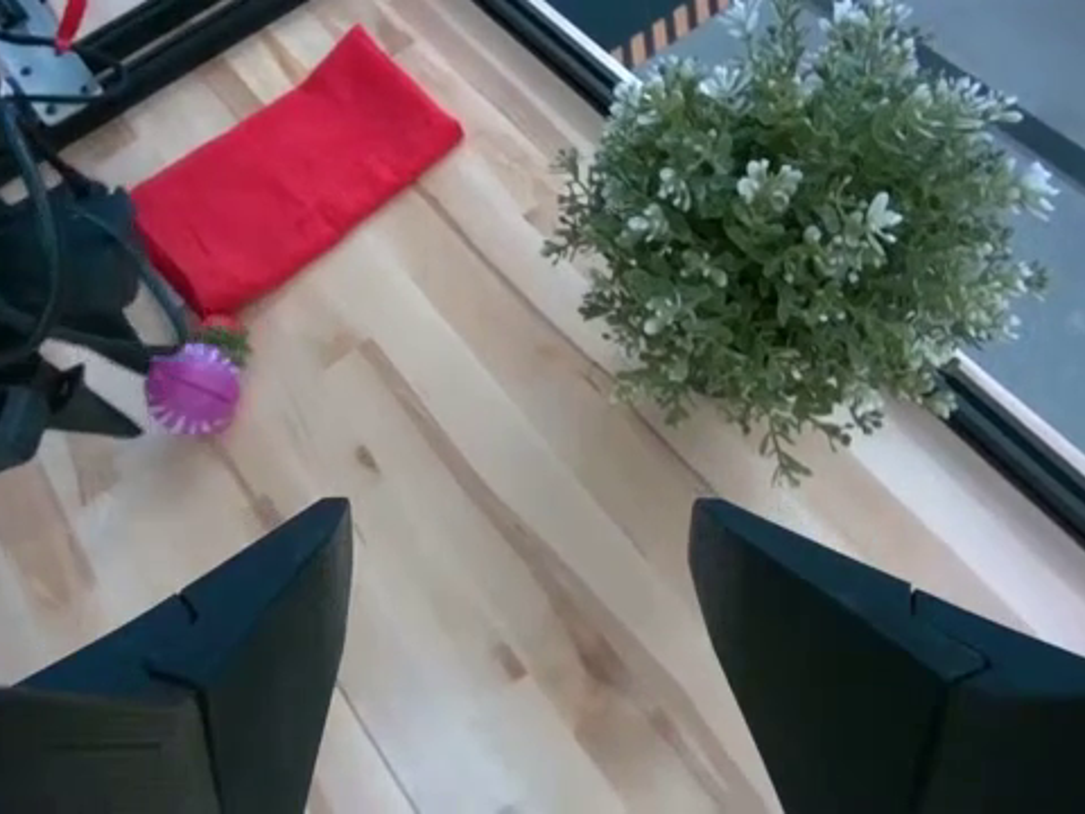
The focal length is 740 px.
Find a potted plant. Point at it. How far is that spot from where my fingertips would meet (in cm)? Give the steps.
Where the fingertips would meet: at (540, 534), depth ≈ 10.9 cm
Potted plant: at (758, 222), depth ≈ 25.1 cm
Ahead = object depth − fingertip depth = 25.1 − 10.9 = 14.2 cm
Right of the fingertips ≈ 8.9 cm
Down from the fingertips ≈ -8.2 cm
Distance = √(ahead² + right² + down²) = √(14.2² + 8.9² + (-8.2)²) = 18.7 cm
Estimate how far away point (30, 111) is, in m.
0.554
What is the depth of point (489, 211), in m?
0.510
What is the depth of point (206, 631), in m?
0.066
